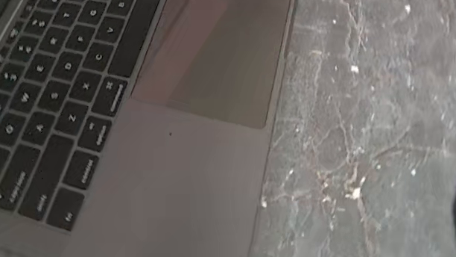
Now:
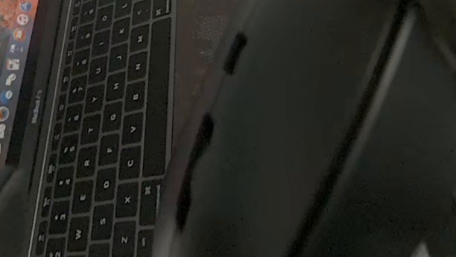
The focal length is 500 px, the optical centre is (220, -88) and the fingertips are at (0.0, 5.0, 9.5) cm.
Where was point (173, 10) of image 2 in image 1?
out of view
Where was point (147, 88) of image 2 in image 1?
[135, 1]
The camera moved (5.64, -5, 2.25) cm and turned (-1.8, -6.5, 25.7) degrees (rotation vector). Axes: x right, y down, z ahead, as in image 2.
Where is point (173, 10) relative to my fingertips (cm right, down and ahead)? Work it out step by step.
Same point in image 1: out of view, so can't triangulate
Depth ≈ 35.7 cm
Right of the camera ≈ -3.3 cm
Down from the camera ≈ 6.5 cm
From the fingertips = (right, down, depth) − fingertips = (-3.3, 6.5, 35.7) − (0.0, 5.0, 9.5) = (-3.3, 1.5, 26.2) cm
Between the fingers? no
